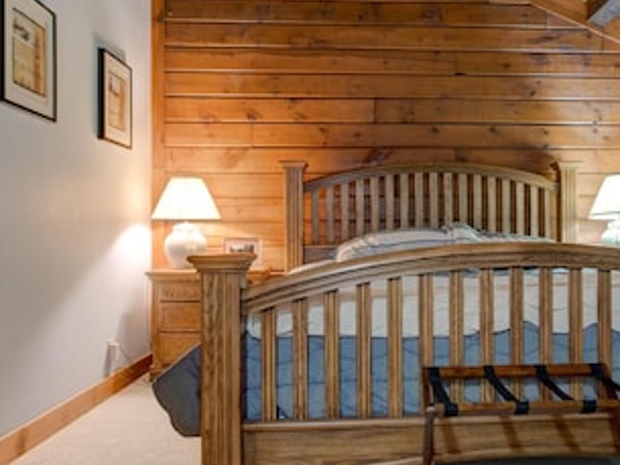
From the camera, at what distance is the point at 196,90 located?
4004mm

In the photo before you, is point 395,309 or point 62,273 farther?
point 62,273

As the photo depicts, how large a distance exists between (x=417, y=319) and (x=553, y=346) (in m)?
0.44

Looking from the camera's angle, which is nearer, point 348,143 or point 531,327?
point 531,327

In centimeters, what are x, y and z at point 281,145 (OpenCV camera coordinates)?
(-16, -57, 391)

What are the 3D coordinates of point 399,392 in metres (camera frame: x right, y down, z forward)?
(0.28, 0.49, 1.74)

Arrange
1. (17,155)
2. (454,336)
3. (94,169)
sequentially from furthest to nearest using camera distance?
(94,169), (17,155), (454,336)

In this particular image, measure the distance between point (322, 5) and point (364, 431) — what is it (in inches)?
118

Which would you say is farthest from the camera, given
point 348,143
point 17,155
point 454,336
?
point 348,143

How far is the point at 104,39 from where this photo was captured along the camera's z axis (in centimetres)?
335

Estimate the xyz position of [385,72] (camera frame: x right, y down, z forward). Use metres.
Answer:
(0.51, -1.05, 3.81)

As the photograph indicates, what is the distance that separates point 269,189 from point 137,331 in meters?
1.17

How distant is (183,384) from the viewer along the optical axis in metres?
1.87

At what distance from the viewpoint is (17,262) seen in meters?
2.50

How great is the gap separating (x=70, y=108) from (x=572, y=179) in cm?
286

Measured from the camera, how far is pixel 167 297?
135 inches

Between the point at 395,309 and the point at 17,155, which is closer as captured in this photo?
the point at 395,309

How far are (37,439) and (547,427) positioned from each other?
2015 mm

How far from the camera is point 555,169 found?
11.9 feet

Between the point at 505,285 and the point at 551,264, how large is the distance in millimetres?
317

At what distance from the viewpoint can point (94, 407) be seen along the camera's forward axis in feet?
10.0

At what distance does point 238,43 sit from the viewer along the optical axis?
395 cm

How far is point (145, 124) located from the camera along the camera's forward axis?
3933 millimetres
